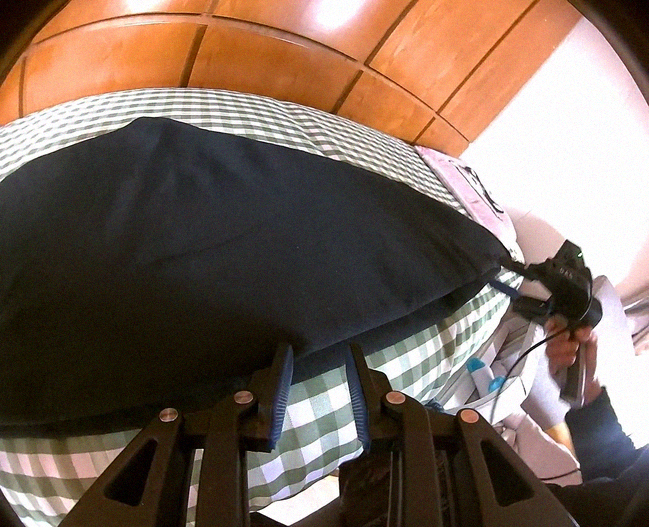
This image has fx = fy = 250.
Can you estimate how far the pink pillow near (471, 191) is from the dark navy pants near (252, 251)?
Around 27.7 inches.

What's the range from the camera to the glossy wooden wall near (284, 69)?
Around 15.3 inches.

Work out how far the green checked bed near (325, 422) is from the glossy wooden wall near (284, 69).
Around 23.8 inches.

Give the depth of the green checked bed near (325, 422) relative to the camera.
Around 5.6 inches.

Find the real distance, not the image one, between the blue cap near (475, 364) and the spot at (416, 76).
Around 32.6 inches.

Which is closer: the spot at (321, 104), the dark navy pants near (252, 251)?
The dark navy pants near (252, 251).

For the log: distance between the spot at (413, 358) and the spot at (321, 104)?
Around 24.0 inches.

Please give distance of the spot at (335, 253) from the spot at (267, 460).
Around 5.6 inches.

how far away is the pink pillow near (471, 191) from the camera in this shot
Around 23.7 inches.

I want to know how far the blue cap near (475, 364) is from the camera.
Around 21.8 inches.

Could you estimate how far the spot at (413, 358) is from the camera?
Around 8.1 inches.

